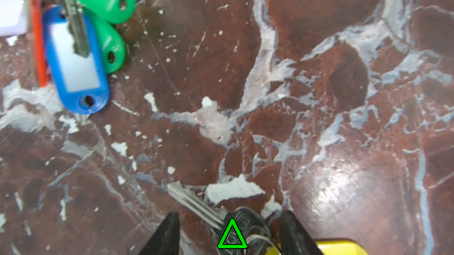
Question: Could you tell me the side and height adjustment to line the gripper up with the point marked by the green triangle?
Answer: right by 0.1 inches, down by 0.2 inches

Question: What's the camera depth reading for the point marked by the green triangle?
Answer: 3.8 inches

